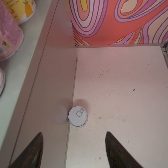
### The lone can at column 77, row 116 is on the left or the right of the end effector? Reply in plain English.
I'm going with right.

### What's the approach distance from the fingertips to the lone can at column 77, row 116? I need it in inches. Reply in plain English.
Roughly 8.4 inches ahead of the tips.

